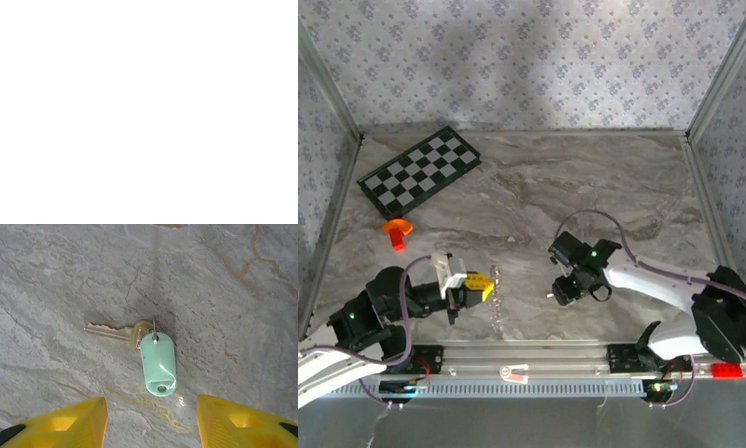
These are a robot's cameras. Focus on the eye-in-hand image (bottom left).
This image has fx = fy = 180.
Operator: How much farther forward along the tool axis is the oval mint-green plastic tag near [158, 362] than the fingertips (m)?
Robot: 0.029m
